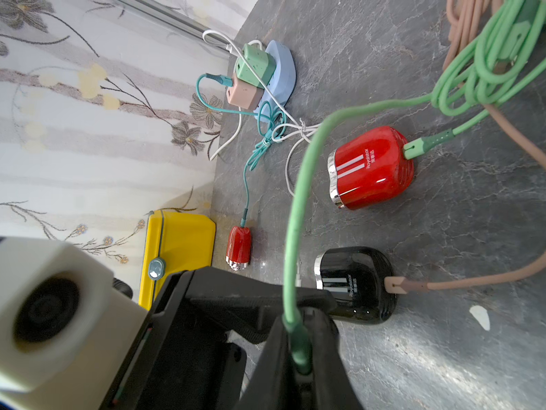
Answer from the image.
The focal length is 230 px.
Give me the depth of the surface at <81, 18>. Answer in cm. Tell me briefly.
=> Close to 61.2 cm.
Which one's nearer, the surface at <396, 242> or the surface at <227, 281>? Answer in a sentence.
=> The surface at <227, 281> is nearer the lens.
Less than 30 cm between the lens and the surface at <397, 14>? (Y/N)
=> Y
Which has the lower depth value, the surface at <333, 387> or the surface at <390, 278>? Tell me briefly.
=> Looks like the surface at <333, 387>.
